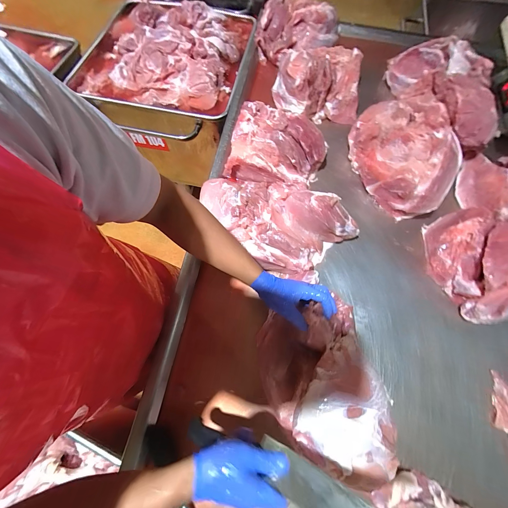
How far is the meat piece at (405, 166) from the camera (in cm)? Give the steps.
Edges: (405, 99), (405, 219)
Actual size ≈ 31.5 cm
Size in the image = 219 - 99 = 120 px
Focal length ≈ 230 px
Depth = focal length · actual size / size in the image = 230 · 31.5 / 120 = 60.4 cm
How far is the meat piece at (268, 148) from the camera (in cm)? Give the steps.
Edges: (231, 137), (325, 159)
Actual size ≈ 25.2 cm
Size in the image = √((325 - 231)² + (159 - 137)²) = 97 px
Depth = focal length · actual size / size in the image = 230 · 25.2 / 97 = 59.8 cm
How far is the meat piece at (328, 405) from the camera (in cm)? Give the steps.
Edges: (305, 305), (379, 485)
Actual size ≈ 35.7 cm
Size in the image = √((379 - 305)² + (485 - 305)²) = 195 px
Depth = focal length · actual size / size in the image = 230 · 35.7 / 195 = 42.1 cm
